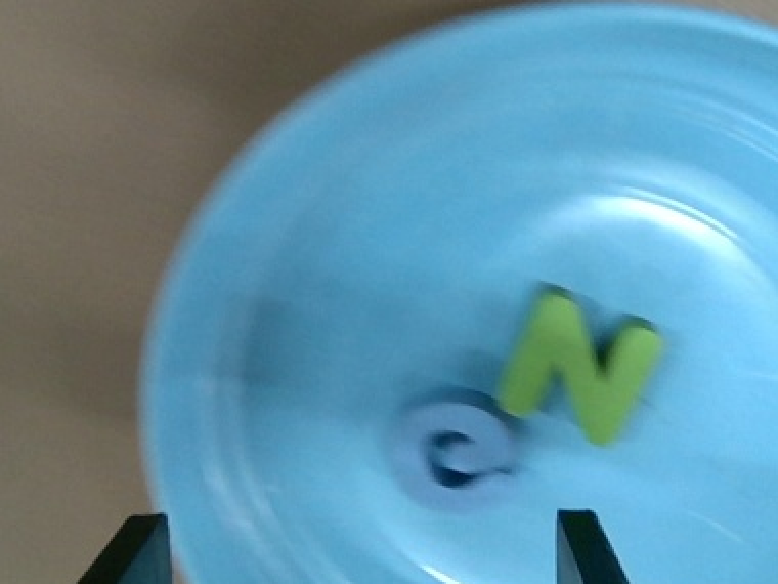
In which vertical direction, as seen in the image, should the gripper move to get closer to the green letter?
[A] up [B] down

A

Is the end effector's horizontal position to the right of the green letter?
[A] Yes [B] No

B

